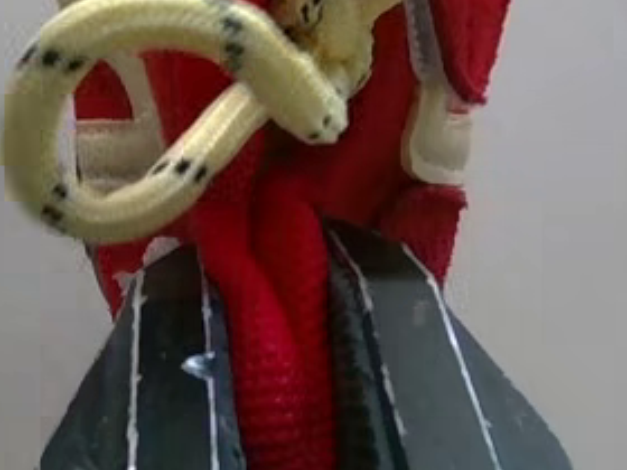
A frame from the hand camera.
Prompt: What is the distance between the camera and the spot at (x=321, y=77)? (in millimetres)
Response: Around 75 mm.

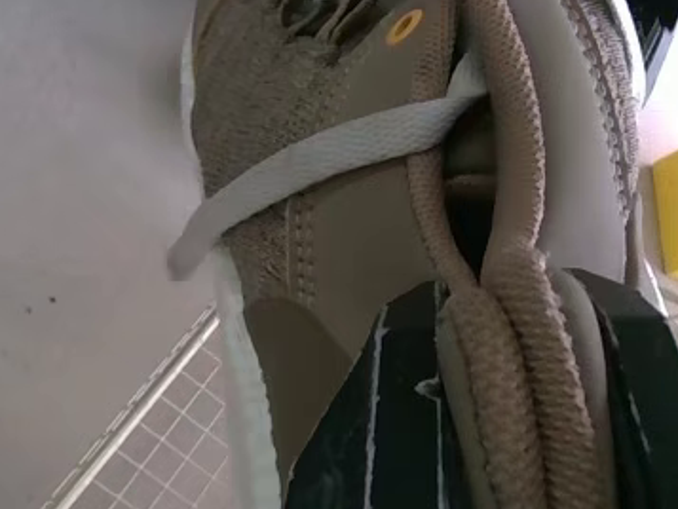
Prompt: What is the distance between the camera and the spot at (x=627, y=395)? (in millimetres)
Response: Around 62 mm.

